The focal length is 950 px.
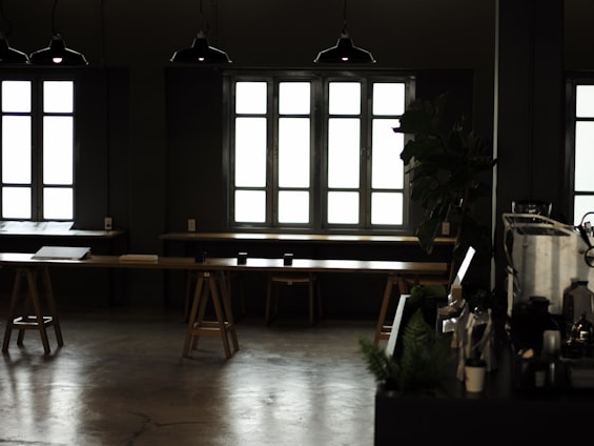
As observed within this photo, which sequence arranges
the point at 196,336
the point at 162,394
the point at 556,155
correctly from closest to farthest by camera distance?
the point at 556,155 < the point at 162,394 < the point at 196,336

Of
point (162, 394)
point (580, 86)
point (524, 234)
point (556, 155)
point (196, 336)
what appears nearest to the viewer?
point (524, 234)

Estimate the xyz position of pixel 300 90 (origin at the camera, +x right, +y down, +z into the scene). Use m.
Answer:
(0.04, -1.54, 11.17)

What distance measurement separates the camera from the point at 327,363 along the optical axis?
8.34 meters

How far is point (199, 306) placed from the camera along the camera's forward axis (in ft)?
28.9

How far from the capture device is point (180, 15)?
11.0 meters

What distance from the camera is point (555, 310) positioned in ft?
14.4

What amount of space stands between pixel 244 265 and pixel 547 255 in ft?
16.5

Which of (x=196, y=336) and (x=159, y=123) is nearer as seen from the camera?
(x=196, y=336)

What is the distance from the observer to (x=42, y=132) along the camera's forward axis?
11671 millimetres

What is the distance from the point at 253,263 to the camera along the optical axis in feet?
30.6

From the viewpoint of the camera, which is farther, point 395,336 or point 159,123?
point 159,123

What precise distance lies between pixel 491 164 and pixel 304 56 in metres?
5.25

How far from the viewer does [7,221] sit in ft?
38.7

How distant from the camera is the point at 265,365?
826 centimetres

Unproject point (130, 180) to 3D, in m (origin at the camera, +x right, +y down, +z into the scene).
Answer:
(-1.91, -0.49, 11.24)

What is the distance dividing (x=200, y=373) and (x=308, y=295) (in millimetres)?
2909

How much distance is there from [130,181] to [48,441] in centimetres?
549

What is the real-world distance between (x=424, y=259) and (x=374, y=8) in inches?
113

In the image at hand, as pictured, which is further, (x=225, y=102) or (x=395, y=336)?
(x=225, y=102)

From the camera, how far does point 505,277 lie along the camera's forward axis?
5599 mm

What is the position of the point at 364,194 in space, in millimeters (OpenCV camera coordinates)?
(787, -338, 11098)

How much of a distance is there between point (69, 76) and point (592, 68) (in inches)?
239
